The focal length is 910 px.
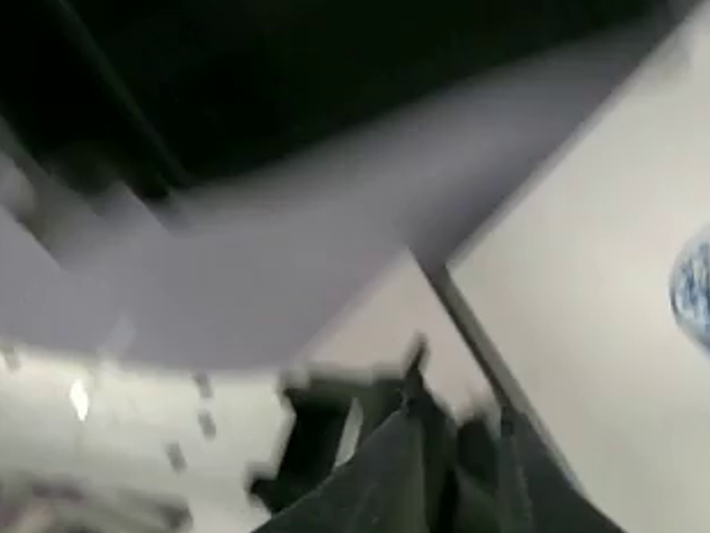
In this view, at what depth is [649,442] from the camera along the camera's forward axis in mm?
445

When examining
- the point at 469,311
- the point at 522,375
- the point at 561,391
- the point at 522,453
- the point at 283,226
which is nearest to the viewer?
the point at 522,453

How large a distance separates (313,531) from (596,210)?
52.2 centimetres

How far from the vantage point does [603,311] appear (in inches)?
20.66

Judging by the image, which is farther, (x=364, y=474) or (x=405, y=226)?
(x=405, y=226)

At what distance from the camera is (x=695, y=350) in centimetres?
45.5

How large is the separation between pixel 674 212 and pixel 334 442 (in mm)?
264

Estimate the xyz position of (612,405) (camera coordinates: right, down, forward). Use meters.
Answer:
(0.140, 0.076, 0.477)

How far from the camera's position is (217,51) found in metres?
0.131

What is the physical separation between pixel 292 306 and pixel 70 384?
29.7 centimetres

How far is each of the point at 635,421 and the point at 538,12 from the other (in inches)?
15.66

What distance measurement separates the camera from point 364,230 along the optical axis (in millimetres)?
703

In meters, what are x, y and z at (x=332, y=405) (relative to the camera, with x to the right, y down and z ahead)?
(-0.009, 0.062, 0.406)

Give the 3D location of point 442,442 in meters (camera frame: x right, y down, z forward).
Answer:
(0.040, 0.080, 0.407)

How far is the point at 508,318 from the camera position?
589 mm

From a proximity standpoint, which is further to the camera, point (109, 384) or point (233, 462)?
point (109, 384)

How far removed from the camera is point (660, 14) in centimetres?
9.1

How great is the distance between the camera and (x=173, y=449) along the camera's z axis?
0.411m

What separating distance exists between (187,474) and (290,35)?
12.53 inches

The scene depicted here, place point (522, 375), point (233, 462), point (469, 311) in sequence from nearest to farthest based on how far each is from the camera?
1. point (233, 462)
2. point (522, 375)
3. point (469, 311)

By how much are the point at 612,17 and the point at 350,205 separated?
23.69 inches

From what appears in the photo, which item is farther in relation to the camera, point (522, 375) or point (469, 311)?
point (469, 311)

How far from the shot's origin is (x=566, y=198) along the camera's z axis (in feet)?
2.023
